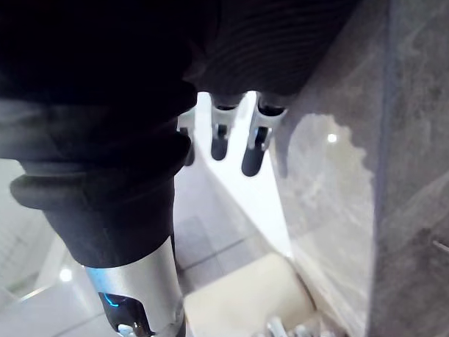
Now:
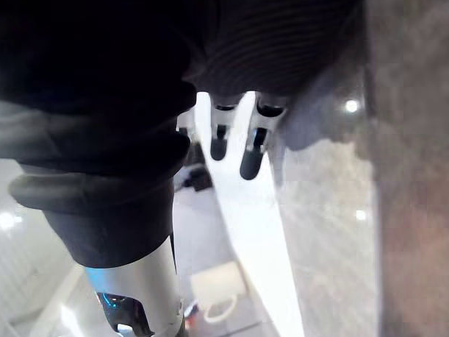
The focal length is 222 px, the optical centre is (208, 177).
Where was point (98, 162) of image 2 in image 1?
on the gripper
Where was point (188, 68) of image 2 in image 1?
on the gripper
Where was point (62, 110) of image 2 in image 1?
on the gripper
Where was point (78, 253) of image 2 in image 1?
on the gripper
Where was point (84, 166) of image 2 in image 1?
on the gripper
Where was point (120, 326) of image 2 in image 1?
on the gripper
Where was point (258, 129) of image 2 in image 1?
on the gripper
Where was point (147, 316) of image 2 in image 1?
on the gripper
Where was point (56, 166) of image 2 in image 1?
on the gripper
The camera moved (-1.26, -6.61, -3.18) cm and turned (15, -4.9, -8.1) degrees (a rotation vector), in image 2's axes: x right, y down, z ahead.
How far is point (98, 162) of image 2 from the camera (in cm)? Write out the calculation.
Match in image 1: it moves with the camera, so can't triangulate
Depth: about 5.0 cm
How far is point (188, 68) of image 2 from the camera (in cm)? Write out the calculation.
Match in image 1: it moves with the camera, so can't triangulate
Depth: about 5.7 cm
